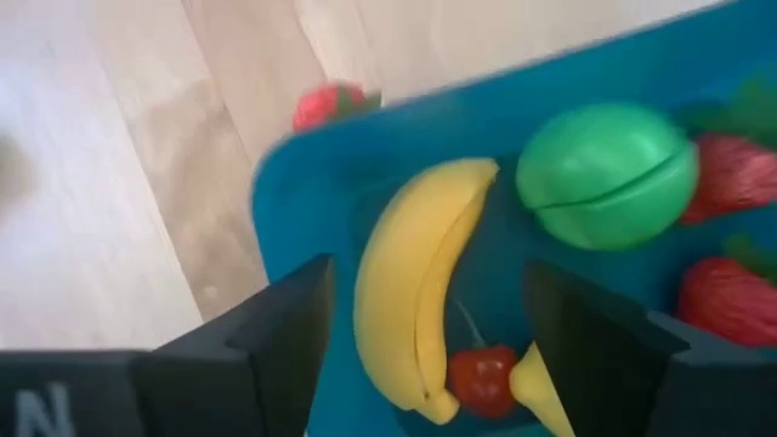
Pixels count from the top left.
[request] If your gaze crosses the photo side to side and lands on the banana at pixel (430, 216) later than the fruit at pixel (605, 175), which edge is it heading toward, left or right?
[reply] Left
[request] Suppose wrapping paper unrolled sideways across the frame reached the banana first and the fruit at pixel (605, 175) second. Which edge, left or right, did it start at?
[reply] Left
